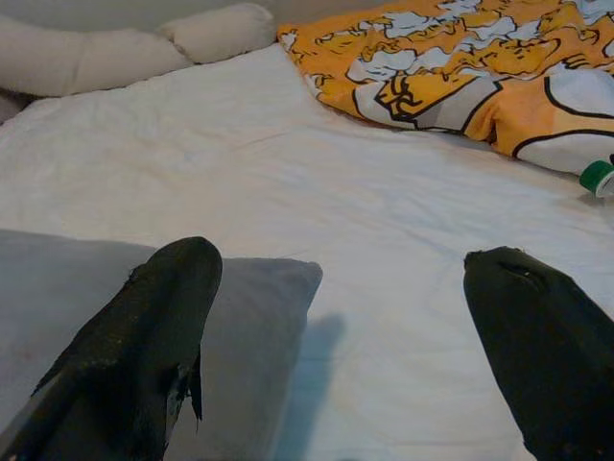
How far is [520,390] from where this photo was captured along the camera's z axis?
0.076 meters

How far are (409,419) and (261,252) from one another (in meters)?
0.219

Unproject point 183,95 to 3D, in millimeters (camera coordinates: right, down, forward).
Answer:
(-267, -298, 831)

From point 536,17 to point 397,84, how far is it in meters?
0.480

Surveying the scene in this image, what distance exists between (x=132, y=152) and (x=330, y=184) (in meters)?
0.377

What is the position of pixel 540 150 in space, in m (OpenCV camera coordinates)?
(0.252, -0.093, 0.424)

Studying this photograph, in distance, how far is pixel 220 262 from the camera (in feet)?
0.346

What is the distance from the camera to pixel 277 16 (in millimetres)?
1084

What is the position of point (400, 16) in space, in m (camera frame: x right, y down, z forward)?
(0.229, -0.549, 0.973)

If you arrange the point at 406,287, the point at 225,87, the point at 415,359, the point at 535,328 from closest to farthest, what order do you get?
the point at 535,328 → the point at 415,359 → the point at 406,287 → the point at 225,87

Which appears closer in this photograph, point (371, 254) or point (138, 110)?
point (371, 254)

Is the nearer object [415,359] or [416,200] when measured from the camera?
[415,359]

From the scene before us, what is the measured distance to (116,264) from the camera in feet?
0.739

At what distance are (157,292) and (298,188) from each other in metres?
0.430

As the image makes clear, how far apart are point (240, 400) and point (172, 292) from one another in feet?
0.468

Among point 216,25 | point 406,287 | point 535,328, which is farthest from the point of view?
point 216,25

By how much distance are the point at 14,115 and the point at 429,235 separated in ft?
3.363

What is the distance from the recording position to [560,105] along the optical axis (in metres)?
0.420

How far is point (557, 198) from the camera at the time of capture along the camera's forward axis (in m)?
0.398

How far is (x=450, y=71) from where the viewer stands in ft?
2.163

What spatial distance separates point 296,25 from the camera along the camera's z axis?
1049mm

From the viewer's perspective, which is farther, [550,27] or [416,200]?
[550,27]

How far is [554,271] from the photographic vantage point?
0.078m
